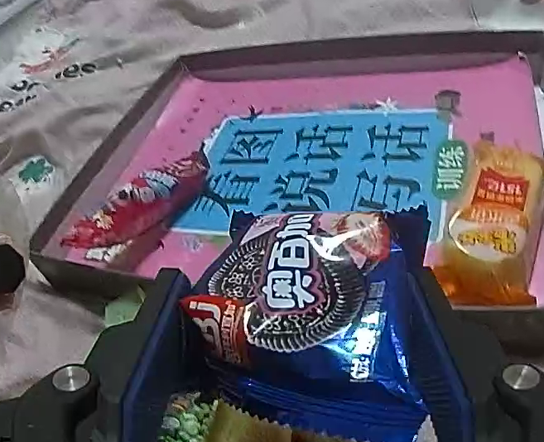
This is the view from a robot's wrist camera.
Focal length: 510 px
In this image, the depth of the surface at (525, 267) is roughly 7.7 inches.
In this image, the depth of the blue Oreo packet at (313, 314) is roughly 4.0 inches.
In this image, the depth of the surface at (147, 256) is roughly 11.6 inches.
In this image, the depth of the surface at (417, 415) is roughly 3.7 inches.
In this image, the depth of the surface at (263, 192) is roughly 12.1 inches.
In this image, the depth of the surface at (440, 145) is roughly 11.5 inches.
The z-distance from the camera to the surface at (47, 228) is 11.8 inches.
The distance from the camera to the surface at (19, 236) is 7.4 inches.
